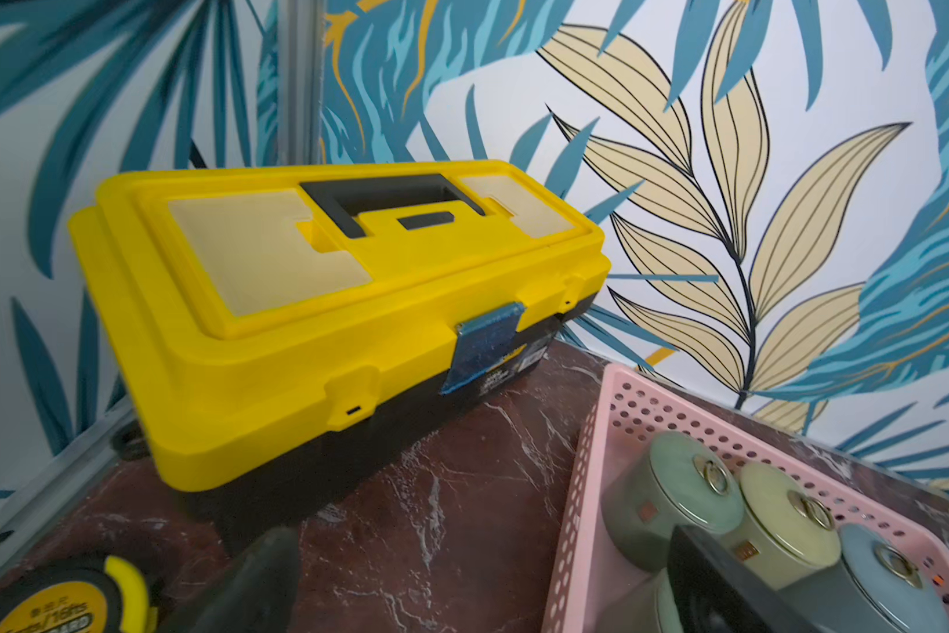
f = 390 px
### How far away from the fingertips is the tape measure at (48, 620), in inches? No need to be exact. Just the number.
10

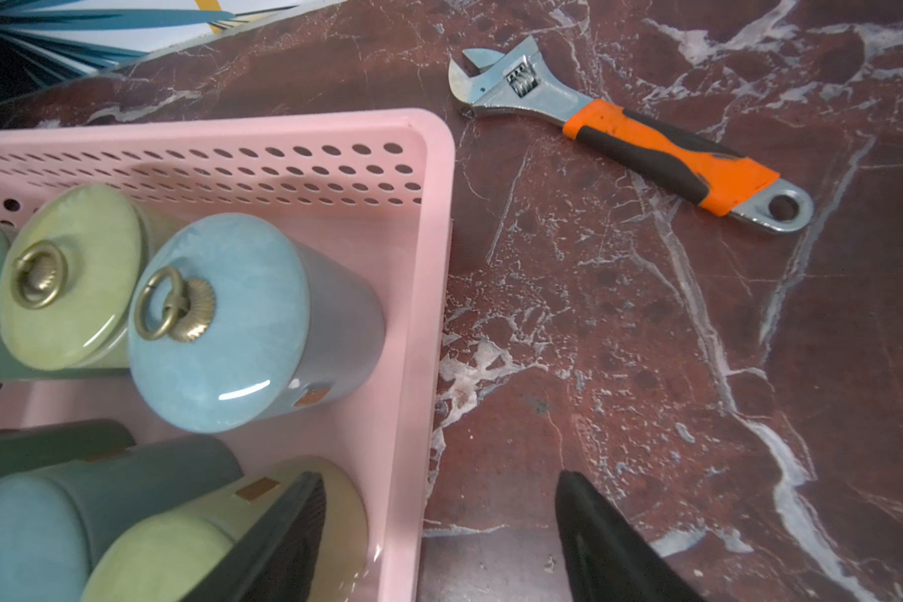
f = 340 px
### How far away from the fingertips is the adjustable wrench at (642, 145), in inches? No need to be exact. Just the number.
7

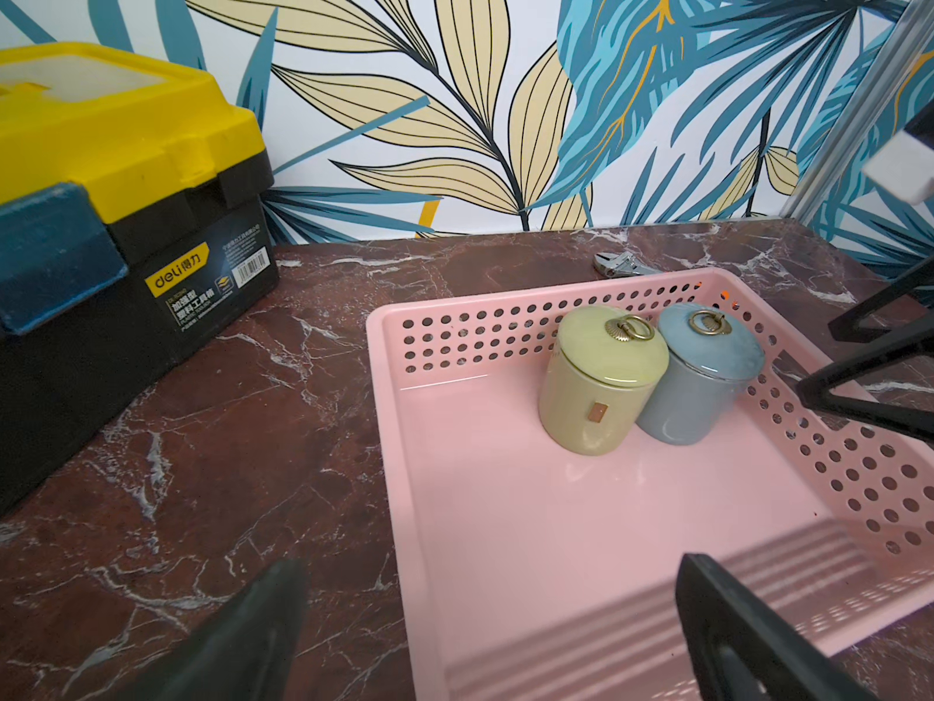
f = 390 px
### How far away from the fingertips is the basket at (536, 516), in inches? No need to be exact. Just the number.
8

